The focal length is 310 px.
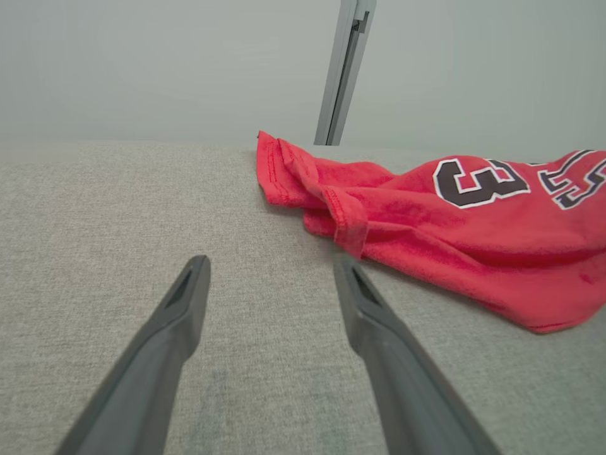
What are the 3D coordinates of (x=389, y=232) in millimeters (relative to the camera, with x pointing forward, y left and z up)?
(202, -55, -3)

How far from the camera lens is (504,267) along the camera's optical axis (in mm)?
216

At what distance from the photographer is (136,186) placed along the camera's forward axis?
0.823 feet

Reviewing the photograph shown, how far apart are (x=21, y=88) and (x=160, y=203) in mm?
509

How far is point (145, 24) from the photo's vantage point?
1.625 ft

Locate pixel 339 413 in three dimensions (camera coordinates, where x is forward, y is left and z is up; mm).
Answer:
(136, -17, -84)

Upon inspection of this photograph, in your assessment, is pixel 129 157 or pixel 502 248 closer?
pixel 502 248

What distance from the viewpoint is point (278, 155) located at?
306 mm

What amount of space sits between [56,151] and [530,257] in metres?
0.419

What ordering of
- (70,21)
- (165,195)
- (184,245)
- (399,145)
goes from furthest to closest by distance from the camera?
(399,145)
(70,21)
(165,195)
(184,245)

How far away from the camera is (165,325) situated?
7.2 centimetres

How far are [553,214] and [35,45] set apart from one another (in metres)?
0.723

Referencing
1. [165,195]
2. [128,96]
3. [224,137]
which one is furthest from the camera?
[224,137]

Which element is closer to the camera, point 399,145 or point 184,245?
point 184,245

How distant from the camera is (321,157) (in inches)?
14.72

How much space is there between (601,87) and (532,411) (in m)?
1.011

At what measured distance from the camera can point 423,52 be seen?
2.147 feet

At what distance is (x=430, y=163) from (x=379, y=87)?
0.484 m

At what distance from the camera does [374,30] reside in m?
0.608

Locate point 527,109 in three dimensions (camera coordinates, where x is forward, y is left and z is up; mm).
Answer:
(796, -553, 291)

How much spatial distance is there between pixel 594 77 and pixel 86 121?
1.155 meters

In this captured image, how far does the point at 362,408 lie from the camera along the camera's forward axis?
14.0cm

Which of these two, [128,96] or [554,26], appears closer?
[128,96]
